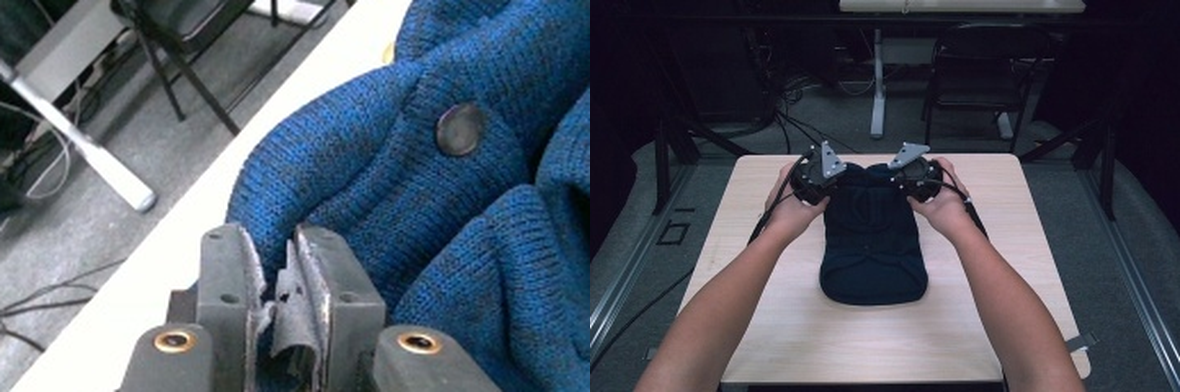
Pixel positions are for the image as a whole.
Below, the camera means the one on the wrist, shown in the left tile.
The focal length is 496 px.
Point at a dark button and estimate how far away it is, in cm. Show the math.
Pixel: (461, 128)
Edges: (461, 103), (461, 155)
Size in pixels = 155 - 103 = 52 px
Physical size ≈ 1.2 cm
Distance from the camera = focal length * physical size / size in pixels = 496 * 1.2 / 52 = 11.4 cm
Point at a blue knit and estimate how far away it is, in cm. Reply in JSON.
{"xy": [545, 251], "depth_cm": 10.6}
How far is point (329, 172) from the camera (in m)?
0.095
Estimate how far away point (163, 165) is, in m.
1.540
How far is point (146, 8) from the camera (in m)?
1.081
